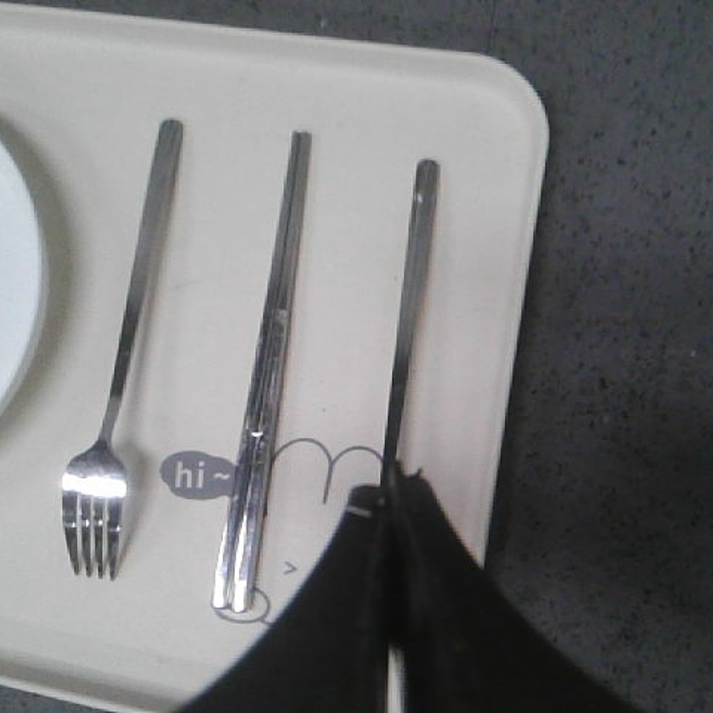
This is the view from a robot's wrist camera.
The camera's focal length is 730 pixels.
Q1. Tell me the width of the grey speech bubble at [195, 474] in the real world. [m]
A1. It measures about 0.018 m.

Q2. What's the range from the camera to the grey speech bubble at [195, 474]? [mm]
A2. 286 mm, roughly.

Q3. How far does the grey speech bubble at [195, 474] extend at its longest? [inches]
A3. Somewhere around 1.1 in.

